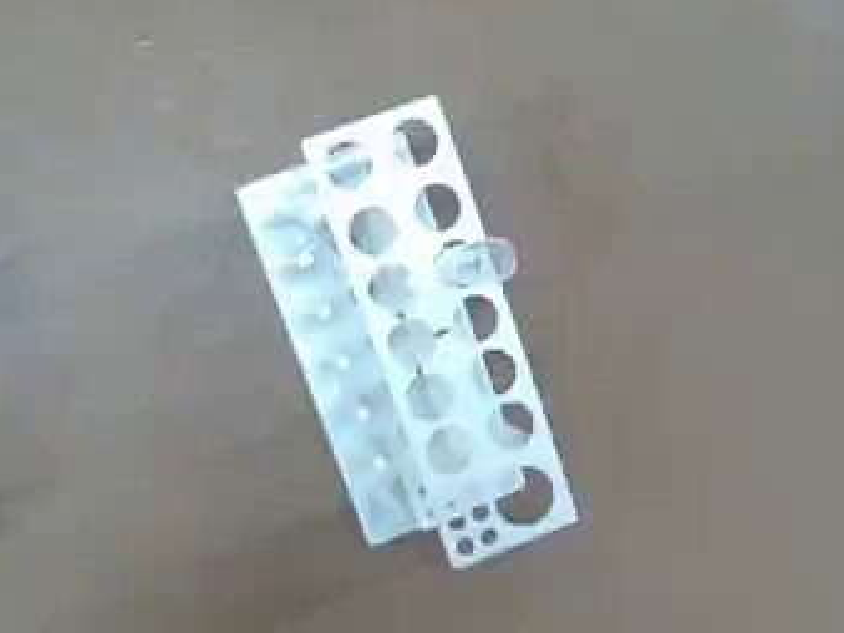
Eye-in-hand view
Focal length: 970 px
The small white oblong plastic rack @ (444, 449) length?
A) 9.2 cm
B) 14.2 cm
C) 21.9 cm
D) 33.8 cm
C
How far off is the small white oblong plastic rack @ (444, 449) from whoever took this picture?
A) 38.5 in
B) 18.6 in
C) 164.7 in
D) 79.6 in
B
